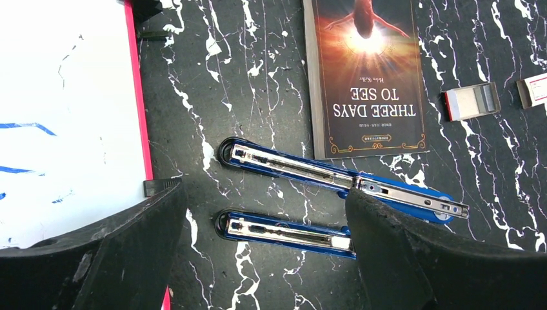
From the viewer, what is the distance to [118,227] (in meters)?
0.088

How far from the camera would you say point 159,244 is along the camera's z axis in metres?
0.113

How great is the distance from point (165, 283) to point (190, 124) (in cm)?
17.9

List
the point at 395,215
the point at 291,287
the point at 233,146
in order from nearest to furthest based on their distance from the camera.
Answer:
1. the point at 395,215
2. the point at 233,146
3. the point at 291,287

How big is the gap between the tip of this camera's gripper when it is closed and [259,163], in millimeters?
113

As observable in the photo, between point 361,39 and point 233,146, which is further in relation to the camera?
point 361,39

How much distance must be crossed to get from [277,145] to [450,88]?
24.2cm

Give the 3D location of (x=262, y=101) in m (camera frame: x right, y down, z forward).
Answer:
(-0.007, -0.058, 0.292)

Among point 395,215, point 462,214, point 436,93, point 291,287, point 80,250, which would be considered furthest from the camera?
point 436,93

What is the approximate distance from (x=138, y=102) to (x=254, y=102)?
0.113 m

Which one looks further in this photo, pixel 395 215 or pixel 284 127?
pixel 284 127

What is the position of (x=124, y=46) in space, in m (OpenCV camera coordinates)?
(-0.113, -0.087, 0.216)

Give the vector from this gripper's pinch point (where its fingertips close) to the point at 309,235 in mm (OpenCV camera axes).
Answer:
(42, 57, 120)

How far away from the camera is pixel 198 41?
28.0 cm

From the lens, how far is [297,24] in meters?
0.306

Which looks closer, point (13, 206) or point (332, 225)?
point (13, 206)

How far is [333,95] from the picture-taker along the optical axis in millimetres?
292

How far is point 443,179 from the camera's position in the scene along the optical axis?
34.1cm

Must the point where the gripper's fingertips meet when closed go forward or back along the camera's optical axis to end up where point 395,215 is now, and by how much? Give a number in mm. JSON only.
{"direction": "back", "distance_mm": 49}

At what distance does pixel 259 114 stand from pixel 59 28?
173mm

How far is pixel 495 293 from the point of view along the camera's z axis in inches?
2.12

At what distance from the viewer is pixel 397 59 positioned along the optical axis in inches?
12.73

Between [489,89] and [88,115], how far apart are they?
0.446m

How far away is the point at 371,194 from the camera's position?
287mm

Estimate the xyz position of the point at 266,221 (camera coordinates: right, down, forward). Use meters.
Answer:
(-0.002, 0.060, 0.261)

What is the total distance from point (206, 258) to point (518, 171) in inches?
16.41

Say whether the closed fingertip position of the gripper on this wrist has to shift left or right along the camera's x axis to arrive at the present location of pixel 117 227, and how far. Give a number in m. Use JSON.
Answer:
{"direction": "left", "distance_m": 0.045}
